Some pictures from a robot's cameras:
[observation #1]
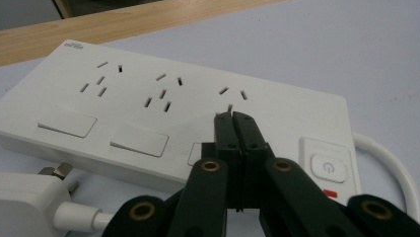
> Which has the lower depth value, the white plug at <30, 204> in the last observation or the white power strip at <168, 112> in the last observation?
white plug
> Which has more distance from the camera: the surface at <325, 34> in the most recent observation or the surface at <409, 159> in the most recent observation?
surface at <325, 34> in the most recent observation
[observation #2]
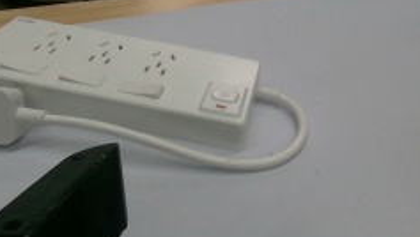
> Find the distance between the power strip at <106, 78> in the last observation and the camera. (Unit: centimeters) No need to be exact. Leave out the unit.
29
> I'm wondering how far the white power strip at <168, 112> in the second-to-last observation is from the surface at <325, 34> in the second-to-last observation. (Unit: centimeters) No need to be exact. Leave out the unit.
20
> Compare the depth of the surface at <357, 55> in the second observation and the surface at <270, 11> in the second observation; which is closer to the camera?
surface at <357, 55> in the second observation
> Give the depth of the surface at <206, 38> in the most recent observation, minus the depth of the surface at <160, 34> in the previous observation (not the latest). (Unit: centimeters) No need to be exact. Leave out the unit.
18
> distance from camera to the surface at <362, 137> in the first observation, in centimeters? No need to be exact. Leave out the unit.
15
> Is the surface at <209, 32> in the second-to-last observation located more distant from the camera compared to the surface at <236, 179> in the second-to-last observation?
yep
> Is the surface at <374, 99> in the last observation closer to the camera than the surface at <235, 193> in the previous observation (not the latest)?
nope
